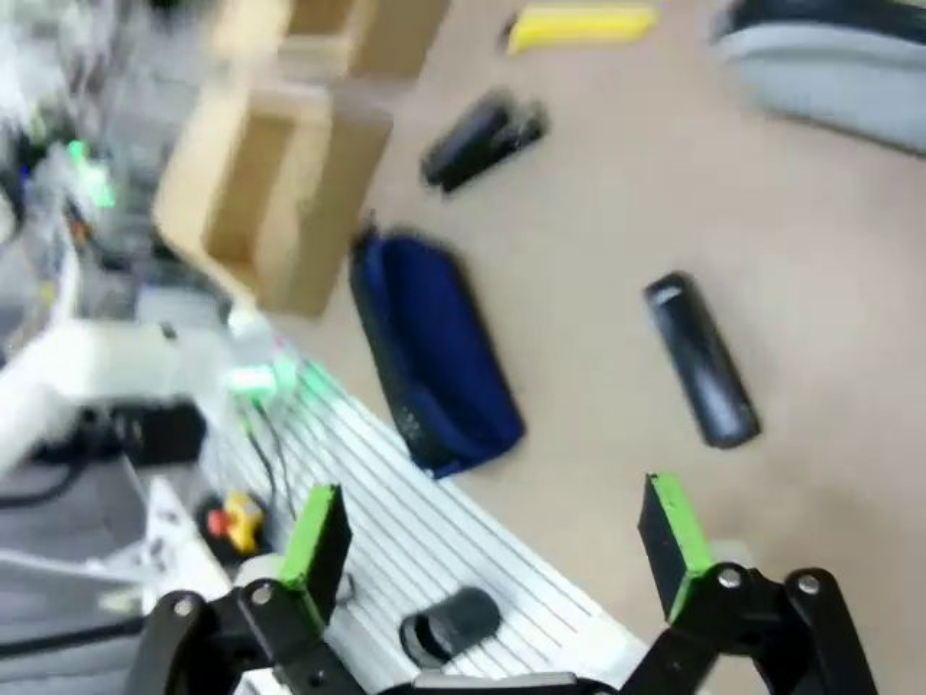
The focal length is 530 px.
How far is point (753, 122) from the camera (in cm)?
31.0
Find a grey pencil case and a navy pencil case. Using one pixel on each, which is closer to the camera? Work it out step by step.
Grey pencil case: pixel (831, 74), depth: about 22.9 cm
Navy pencil case: pixel (434, 356), depth: about 40.7 cm
Comparison: 22.9 < 40.7
Closer to the camera: grey pencil case
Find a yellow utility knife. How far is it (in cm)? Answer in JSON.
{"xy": [579, 25], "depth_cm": 38.3}
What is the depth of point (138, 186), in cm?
187.0
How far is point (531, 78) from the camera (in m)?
0.422
